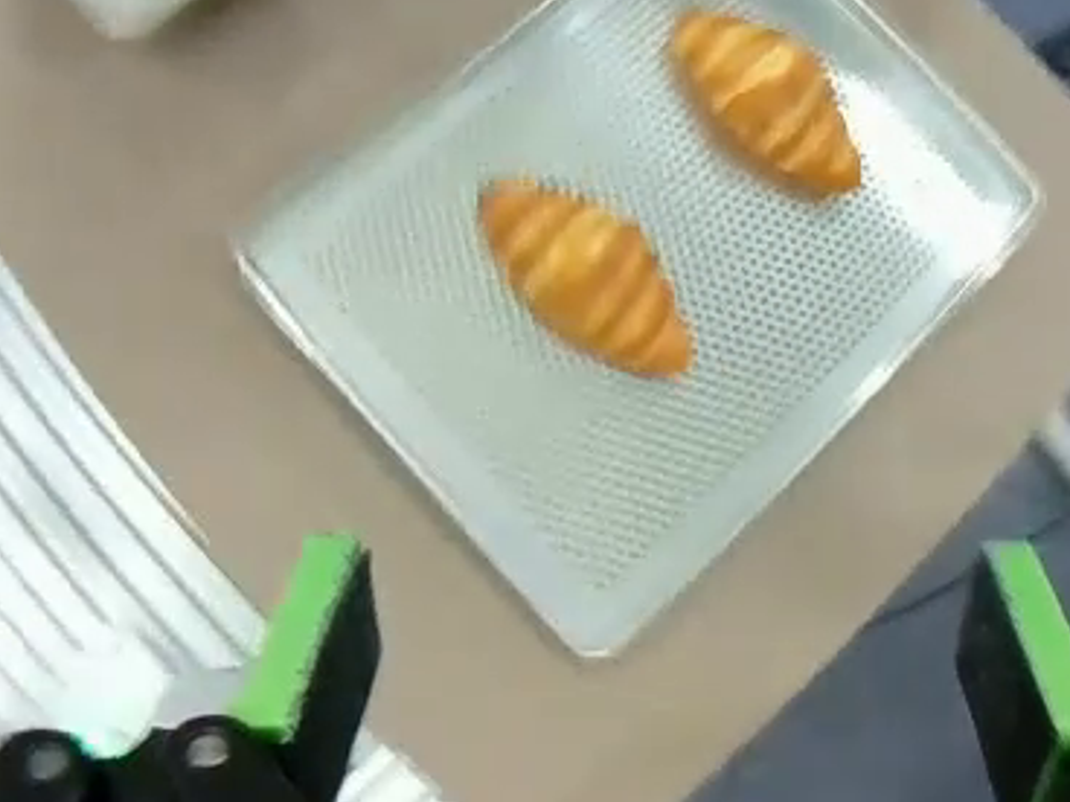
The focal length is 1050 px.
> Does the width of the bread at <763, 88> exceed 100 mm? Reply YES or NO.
NO
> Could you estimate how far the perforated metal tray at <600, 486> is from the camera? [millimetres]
Around 573 mm
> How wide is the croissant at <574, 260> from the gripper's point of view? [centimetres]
Around 7.0 cm
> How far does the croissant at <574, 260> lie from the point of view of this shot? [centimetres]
Around 55.3 cm
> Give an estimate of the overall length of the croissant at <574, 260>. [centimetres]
Around 12.9 cm
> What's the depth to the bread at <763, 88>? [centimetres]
Around 60.1 cm
